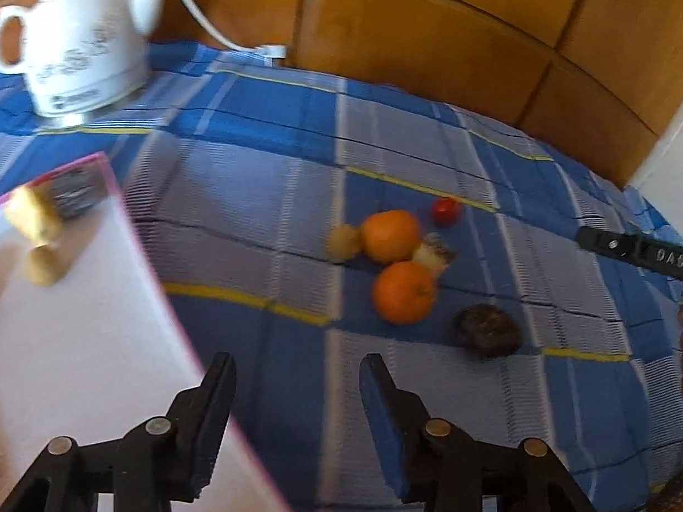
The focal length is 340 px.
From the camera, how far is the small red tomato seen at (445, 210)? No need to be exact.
27 cm
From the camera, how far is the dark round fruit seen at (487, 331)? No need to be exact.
19 cm
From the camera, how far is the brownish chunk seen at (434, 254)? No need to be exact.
22 cm
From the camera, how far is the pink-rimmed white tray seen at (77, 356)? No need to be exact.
16 cm
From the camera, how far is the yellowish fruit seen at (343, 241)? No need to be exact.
23 cm
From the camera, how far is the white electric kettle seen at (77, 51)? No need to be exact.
23 cm
